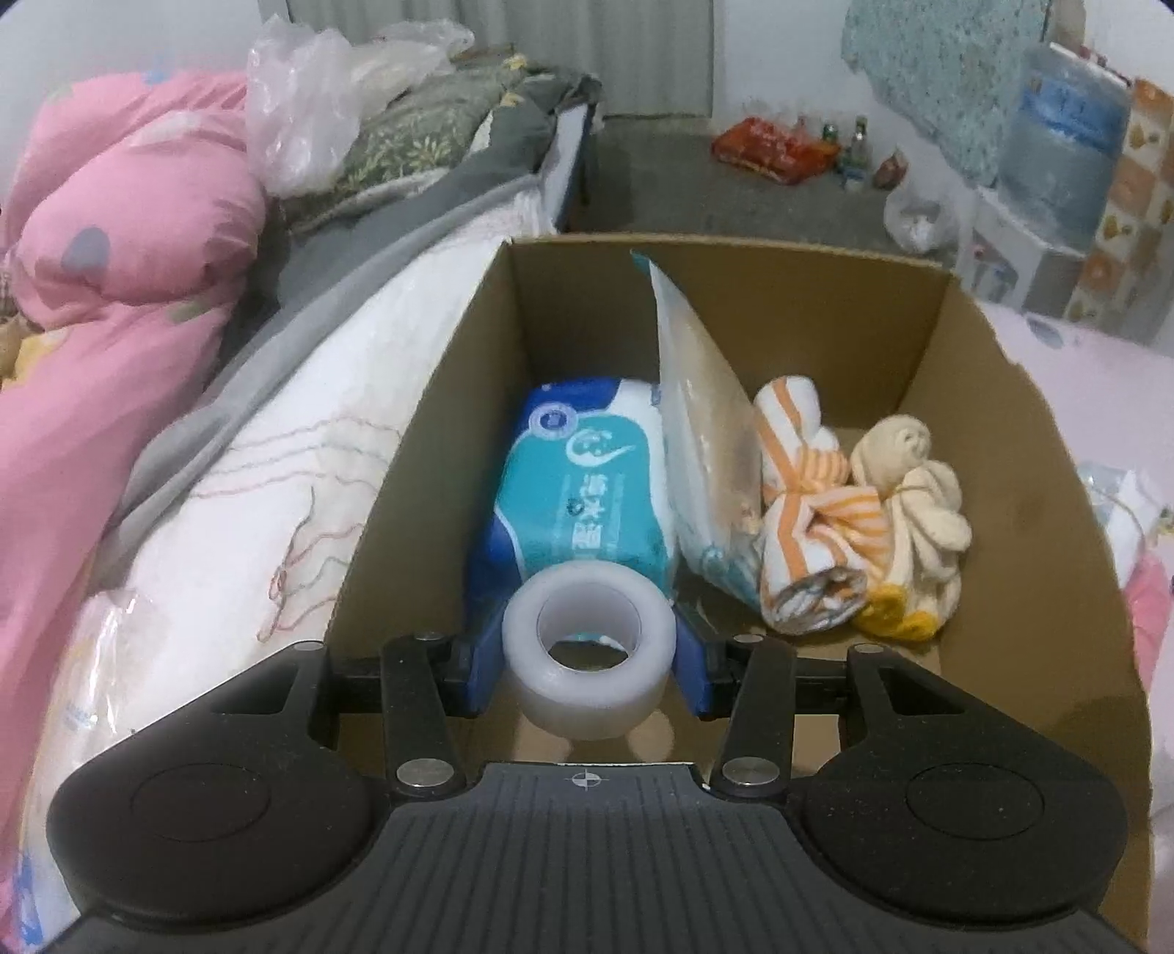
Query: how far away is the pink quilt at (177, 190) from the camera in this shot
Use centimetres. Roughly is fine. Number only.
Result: 29
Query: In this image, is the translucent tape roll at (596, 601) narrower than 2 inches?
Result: Yes.
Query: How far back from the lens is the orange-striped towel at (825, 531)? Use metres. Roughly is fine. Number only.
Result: 0.20
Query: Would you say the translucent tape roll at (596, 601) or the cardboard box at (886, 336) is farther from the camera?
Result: cardboard box
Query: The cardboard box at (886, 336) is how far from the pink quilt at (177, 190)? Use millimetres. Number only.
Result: 491
